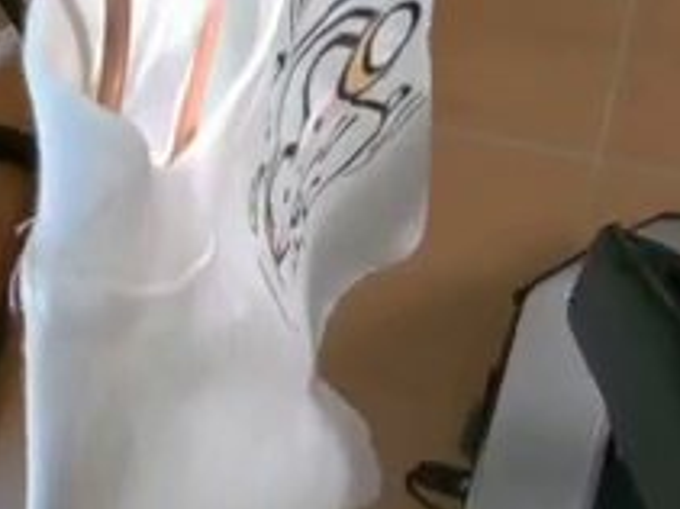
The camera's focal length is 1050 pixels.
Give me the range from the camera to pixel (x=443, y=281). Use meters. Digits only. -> 1.29
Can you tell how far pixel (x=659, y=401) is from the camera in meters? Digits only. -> 0.14
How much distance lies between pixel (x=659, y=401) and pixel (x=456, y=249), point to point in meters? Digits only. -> 1.17
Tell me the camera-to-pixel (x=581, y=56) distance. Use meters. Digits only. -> 1.36
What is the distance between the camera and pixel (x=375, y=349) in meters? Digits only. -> 1.27
